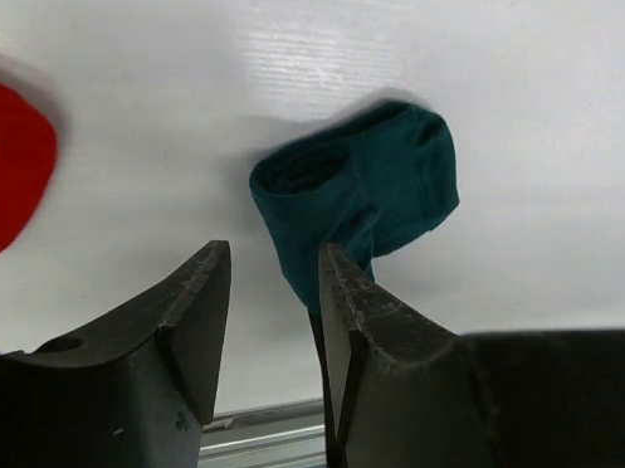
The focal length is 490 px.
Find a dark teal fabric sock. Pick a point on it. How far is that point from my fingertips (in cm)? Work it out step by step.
Where the fingertips would meet: pixel (273, 250), depth: about 14.9 cm
Dark teal fabric sock: pixel (366, 184), depth: about 21.8 cm
Ahead = object depth - fingertip depth = 21.8 - 14.9 = 6.9 cm
Right of the fingertips: about 3.8 cm
Down from the fingertips: about -2.2 cm
Distance = sqrt(ahead^2 + right^2 + down^2) = sqrt(6.9^2 + 3.8^2 + (-2.2)^2) = 8.2 cm
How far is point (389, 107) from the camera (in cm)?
21.7
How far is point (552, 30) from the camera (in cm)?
22.0
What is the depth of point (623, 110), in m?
0.266
